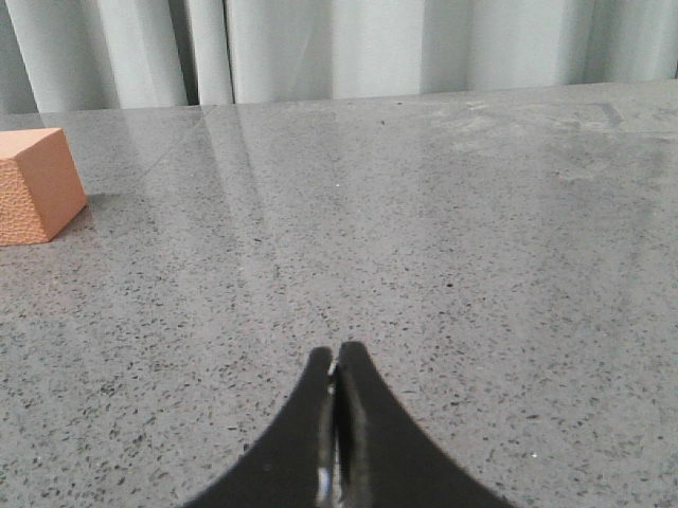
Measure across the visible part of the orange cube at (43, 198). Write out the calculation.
Real size ~ 7.8 cm
Opposite edges: (43, 129), (43, 241)
Size in pixels = 241 - 129 = 112 px
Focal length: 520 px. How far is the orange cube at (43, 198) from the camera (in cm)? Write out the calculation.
Distance = focal length * real size / size in pixels = 520 * 7.8 / 112 = 36.2 cm
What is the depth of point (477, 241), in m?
0.31
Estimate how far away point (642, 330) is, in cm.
23.5
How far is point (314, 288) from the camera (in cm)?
28.1
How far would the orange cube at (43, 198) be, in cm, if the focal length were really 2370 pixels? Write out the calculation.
Distance = focal length * real size / size in pixels = 2370 * 7.8 / 112 = 165.1 cm
